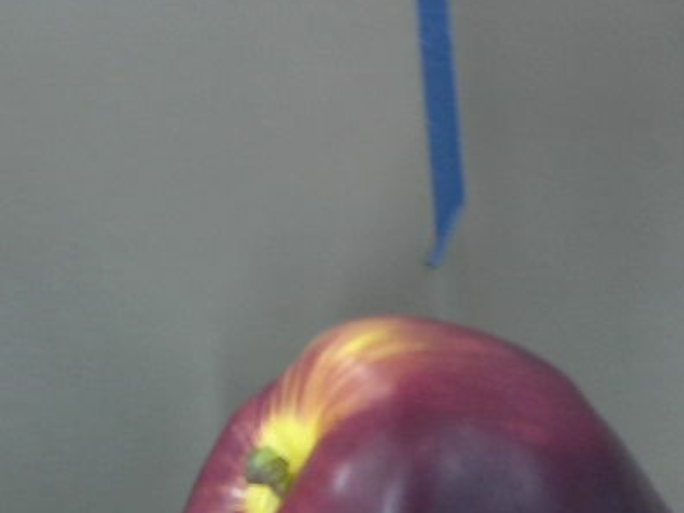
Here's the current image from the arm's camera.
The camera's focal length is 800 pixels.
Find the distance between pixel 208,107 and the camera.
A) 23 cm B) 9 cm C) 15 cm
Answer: A)
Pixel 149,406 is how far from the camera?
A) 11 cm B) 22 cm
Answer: B)
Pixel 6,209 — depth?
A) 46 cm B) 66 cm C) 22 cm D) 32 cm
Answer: C)
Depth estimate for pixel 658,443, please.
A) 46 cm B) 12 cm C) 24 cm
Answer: C)
